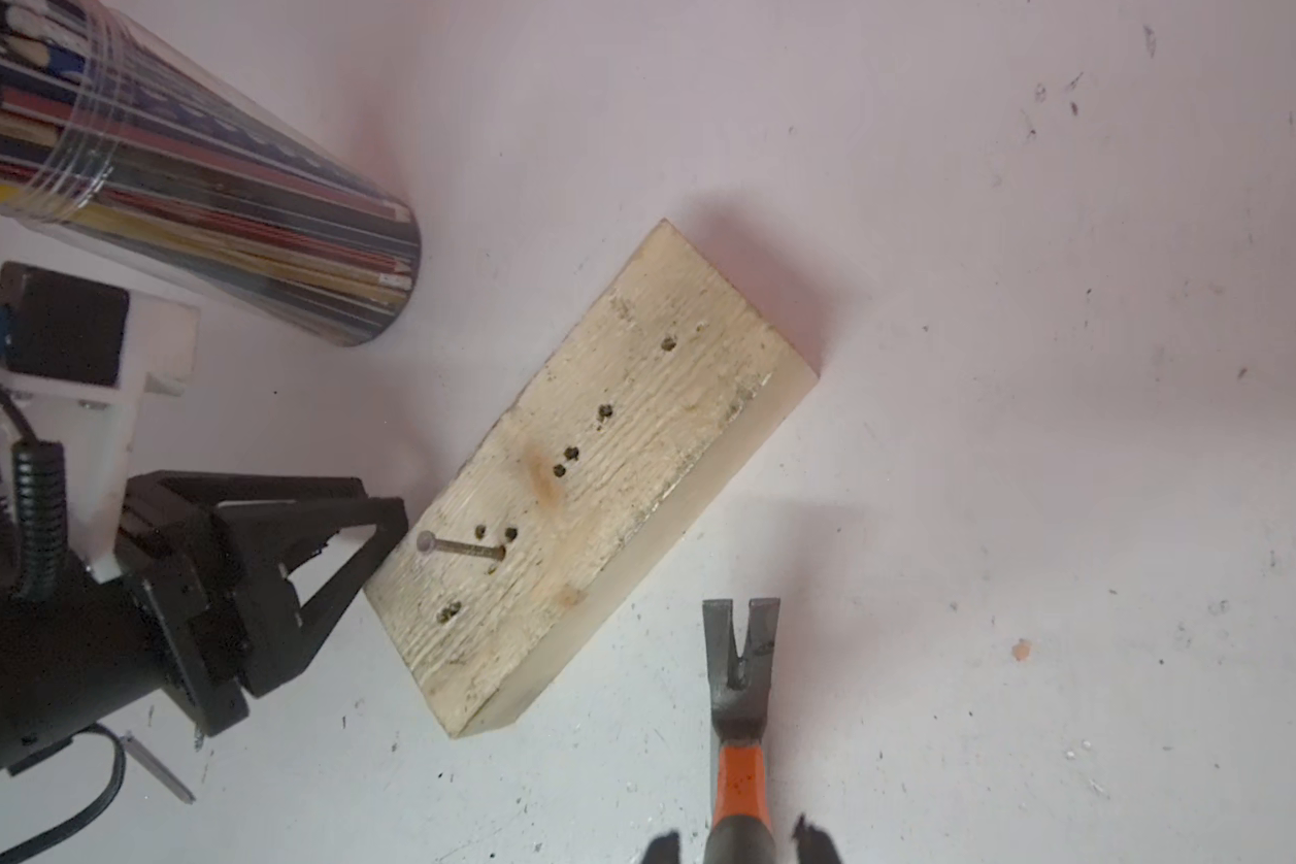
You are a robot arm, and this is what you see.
required jaw opening for the wooden block at (616, 458) (millimetres):
88
distance from camera to the nail at (463, 551) (millimetres):
293
camera depth of the wooden block at (616, 458) (millimetres):
274
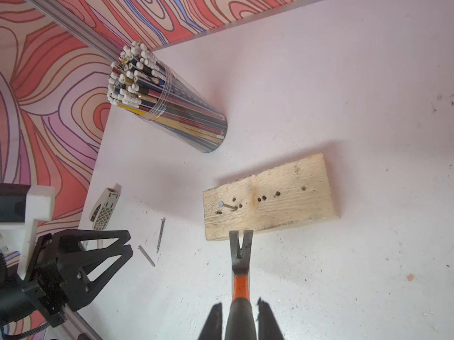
distance from camera to the wooden block at (269, 206) (millimetres):
306
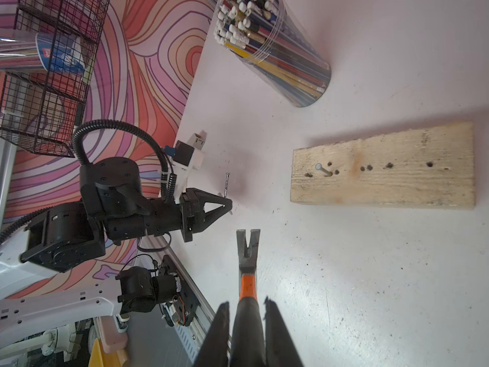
distance from camera to the pale wooden block at (385, 172) (millimetres):
255
